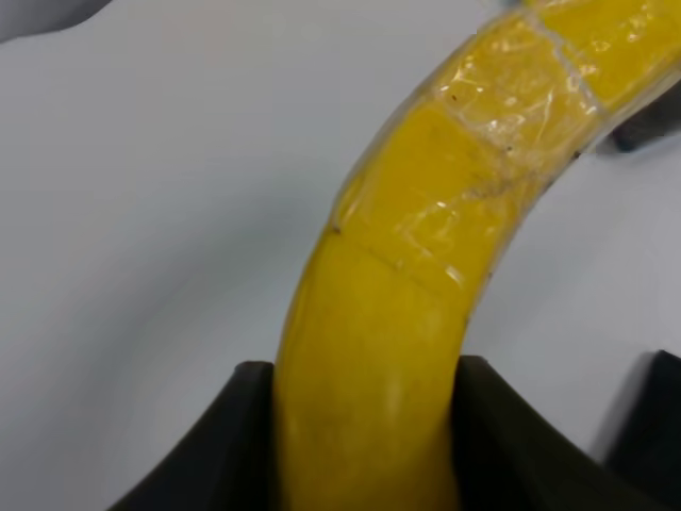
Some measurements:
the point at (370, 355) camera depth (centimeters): 9.3
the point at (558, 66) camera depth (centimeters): 10.3
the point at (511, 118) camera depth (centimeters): 10.1
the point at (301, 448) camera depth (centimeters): 9.5
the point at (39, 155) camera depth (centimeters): 33.9
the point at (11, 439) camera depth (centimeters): 30.9
